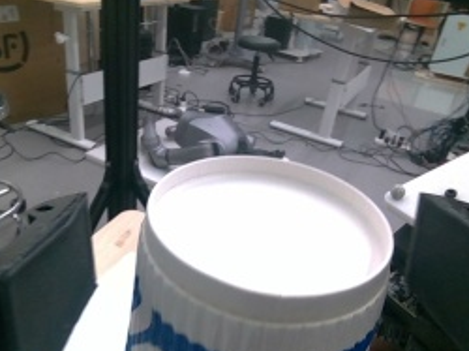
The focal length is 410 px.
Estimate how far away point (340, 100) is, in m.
2.491
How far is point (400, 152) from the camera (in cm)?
261.9
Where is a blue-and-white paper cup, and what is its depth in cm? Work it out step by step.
Location: (267, 239)
Edges: (136, 289), (376, 321)
Span in pixels = sqrt((376 - 136)^2 + (321 - 289)^2) = 242 px
True span ≈ 5.4 cm
Distance = focal length * true span / span in pixels = 410 * 5.4 / 242 = 9.1 cm
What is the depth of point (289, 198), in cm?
10.8
